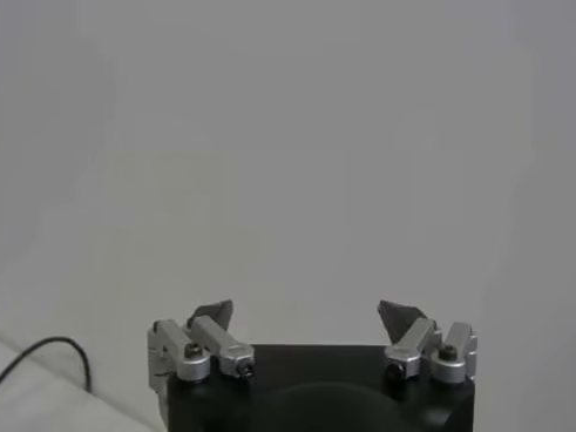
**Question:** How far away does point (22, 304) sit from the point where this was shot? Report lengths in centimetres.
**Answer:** About 58.4 centimeters.

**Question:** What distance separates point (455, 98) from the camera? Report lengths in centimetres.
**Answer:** About 33.5 centimeters.

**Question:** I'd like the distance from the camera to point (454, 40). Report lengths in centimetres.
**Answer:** About 33.3 centimeters.

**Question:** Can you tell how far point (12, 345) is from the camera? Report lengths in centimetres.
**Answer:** About 59.2 centimeters.

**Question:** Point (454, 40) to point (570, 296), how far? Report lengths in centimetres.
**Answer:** About 23.9 centimeters.

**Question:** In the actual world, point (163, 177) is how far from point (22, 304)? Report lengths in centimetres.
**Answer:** About 33.5 centimeters.

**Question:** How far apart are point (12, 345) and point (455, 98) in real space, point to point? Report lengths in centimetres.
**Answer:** About 70.0 centimeters.

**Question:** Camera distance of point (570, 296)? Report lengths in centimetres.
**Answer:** About 31.8 centimeters.

